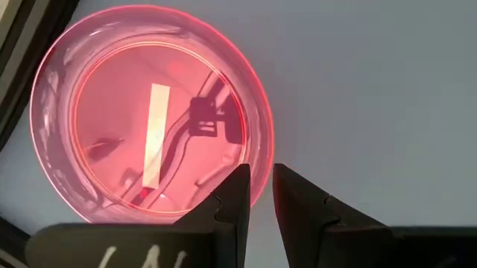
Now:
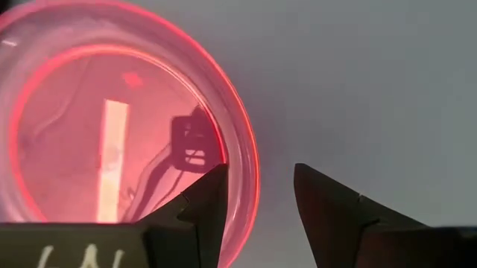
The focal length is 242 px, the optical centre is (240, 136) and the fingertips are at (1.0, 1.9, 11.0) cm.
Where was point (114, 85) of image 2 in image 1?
[159, 71]
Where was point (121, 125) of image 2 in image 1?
[164, 105]
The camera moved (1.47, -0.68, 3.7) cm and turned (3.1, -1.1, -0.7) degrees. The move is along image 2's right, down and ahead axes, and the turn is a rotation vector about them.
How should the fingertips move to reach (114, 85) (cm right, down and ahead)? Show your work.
Same point in image 1: (159, 71)
Lens distortion: small
Corrected for the turn = (159, 71) rotated by (-3.1, 1.1, 0.7) degrees = (166, 84)
Parallax in x = 166 - 114 = 52 px
Pixels from centre = 166 - 240 = -74 px
Depth = (focal length × move right - pixels from centre × move ahead) / parallax = (242 × 1.47 - (-74) × 3.7) / 52 = (355.74 - (-273.8)) / 52 = 629.54 / 52 = 12.1 cm
Right of the camera = (x - centre x) × depth / focal length = (114 - 240) × 12.1 / 242 = -6.3 cm
Down from the camera = (y - centre y) × depth / focal length = (85 - 136) × 12.1 / 242 = -2.6 cm
Offset = (right, down, depth) - fingertips = (-6.3, -2.6, 12.1) - (1.0, 1.9, 11.0) = (-7.3, -4.5, 1.1) cm
Is that point where the fingertips would close? no
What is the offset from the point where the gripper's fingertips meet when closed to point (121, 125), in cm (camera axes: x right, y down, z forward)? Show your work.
Same point in image 1: (164, 105)
Lens distortion: small
Corrected for the turn = (164, 105) rotated by (-3.1, 1.1, 0.7) degrees = (170, 117)
Parallax in x = 170 - 121 = 49 px
Pixels from centre = 170 - 240 = -70 px
Depth = (focal length × move right - pixels from centre × move ahead) / parallax = (242 × 1.47 - (-70) × 3.7) / 49 = (355.74 - (-259)) / 49 = 614.74 / 49 = 12.5 cm
Right of the camera = (x - centre x) × depth / focal length = (121 - 240) × 12.5 / 242 = -6.1 cm
Down from the camera = (y - centre y) × depth / focal length = (125 - 136) × 12.5 / 242 = -0.6 cm
Offset = (right, down, depth) - fingertips = (-6.1, -0.6, 12.5) - (1.0, 1.9, 11.0) = (-7.1, -2.5, 1.5) cm
Is that point where the fingertips would close? no
